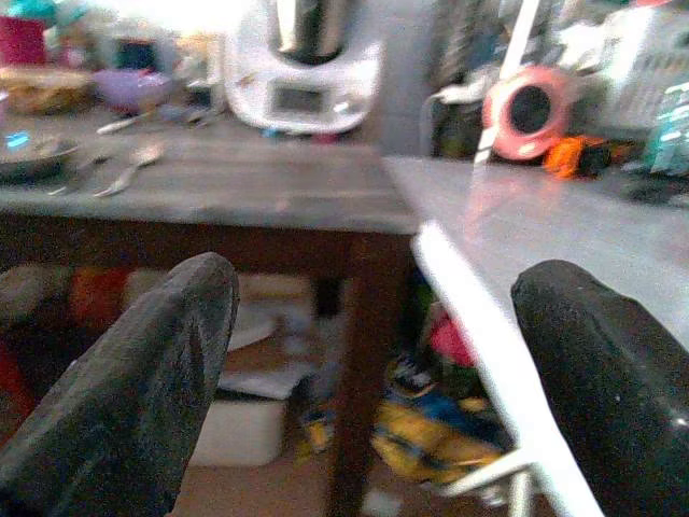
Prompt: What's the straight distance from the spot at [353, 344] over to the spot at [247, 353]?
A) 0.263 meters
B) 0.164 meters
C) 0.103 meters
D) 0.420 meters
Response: D

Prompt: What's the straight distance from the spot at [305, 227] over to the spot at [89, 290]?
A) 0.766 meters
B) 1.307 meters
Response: A

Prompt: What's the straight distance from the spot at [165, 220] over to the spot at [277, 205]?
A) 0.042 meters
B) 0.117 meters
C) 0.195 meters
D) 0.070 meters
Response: B

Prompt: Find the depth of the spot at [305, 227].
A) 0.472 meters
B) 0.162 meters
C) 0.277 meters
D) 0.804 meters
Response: A

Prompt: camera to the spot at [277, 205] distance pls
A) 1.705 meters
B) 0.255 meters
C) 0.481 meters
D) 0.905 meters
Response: C

